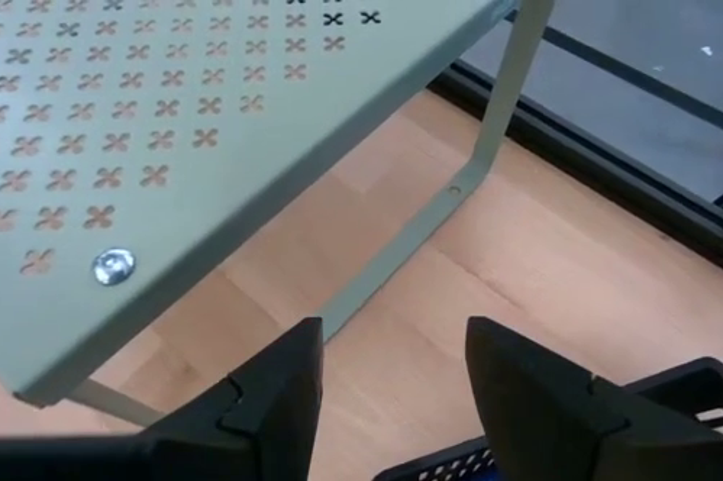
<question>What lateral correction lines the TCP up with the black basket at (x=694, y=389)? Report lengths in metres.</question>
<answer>right 0.135</answer>
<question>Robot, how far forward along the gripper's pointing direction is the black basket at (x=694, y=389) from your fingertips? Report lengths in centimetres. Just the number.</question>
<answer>7.3</answer>
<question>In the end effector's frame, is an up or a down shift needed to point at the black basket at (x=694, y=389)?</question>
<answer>down</answer>
